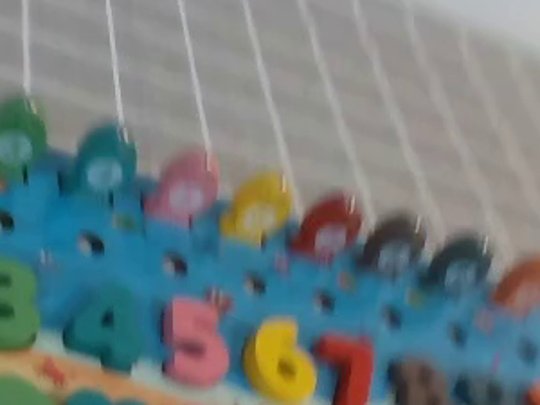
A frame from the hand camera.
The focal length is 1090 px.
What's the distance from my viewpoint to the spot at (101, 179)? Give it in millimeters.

467 mm

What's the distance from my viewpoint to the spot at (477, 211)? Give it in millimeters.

666 mm

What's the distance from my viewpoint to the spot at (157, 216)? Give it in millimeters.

487 mm

